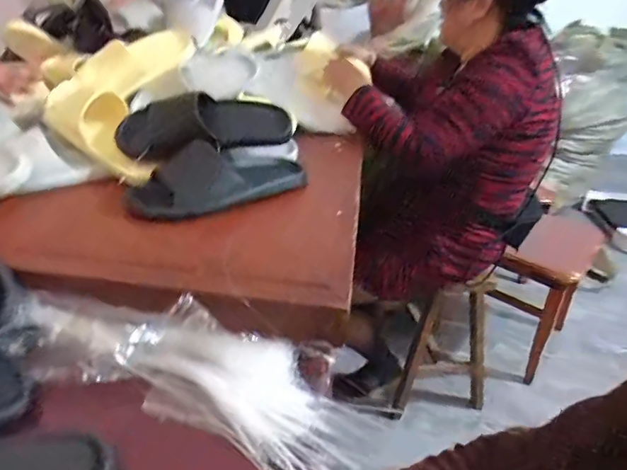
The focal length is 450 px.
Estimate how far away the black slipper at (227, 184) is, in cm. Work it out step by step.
Edges: (127, 210), (297, 161)
Physical size across the line of sight ≈ 27.8 cm
Apparent size = √((297 − 127)² + (210 − 161)²) = 177 px
Depth = focal length × physical size ÷ apparent size = 450 × 27.8 ÷ 177 = 70.7 cm
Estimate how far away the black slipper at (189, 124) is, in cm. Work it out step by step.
Edges: (115, 135), (286, 111)
Physical size across the line of sight ≈ 28.9 cm
Apparent size = √((286 − 115)² + (135 − 111)²) = 173 px
Depth = focal length × physical size ÷ apparent size = 450 × 28.9 ÷ 173 = 75.2 cm
